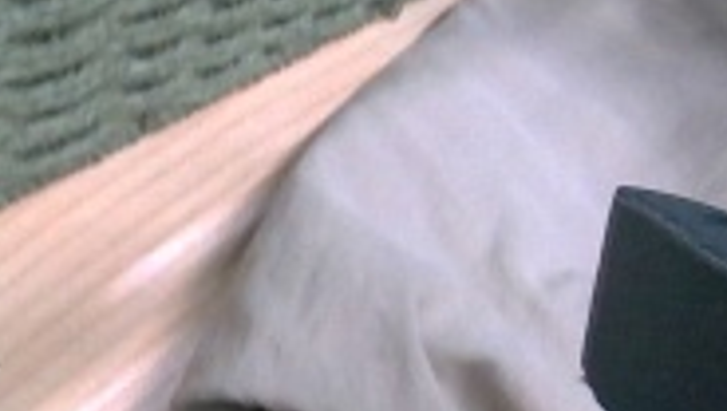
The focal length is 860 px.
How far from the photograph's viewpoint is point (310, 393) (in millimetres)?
147

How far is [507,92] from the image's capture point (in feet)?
0.791

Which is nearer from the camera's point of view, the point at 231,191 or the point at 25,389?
the point at 25,389

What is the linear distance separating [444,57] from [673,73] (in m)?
0.078

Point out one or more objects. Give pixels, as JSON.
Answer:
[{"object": "cloth", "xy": [574, 310]}]

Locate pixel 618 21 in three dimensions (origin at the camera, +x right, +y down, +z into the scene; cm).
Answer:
(7.7, -5.7, 28.7)

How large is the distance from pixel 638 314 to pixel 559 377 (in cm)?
6.5

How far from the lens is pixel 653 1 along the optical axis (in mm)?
293

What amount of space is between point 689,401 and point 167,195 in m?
0.139

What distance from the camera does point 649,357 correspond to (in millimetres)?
96

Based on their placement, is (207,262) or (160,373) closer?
(160,373)

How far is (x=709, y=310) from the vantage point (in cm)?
8.7

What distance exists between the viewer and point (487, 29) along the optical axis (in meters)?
0.261

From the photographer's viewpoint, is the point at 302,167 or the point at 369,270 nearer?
the point at 369,270

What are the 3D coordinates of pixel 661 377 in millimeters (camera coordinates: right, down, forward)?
(30, 17, 94)

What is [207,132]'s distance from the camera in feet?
0.722

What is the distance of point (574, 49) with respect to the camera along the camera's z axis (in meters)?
0.270

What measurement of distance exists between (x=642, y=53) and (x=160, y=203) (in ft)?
0.528
